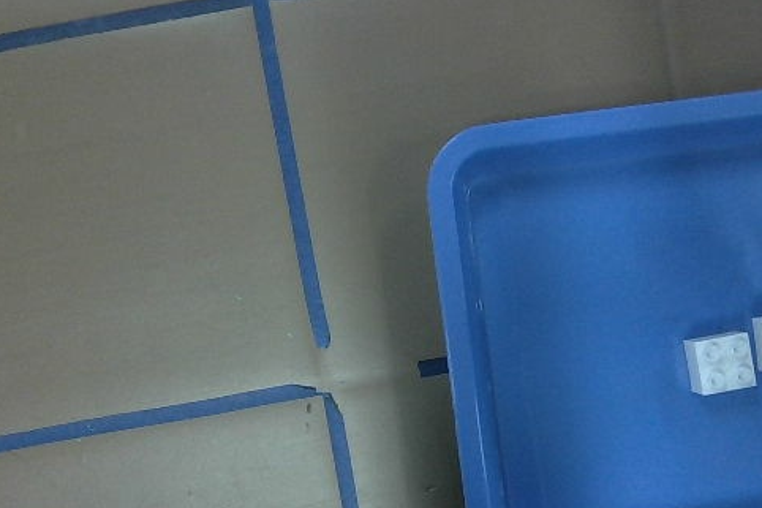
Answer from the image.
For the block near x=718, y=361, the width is 37 mm.
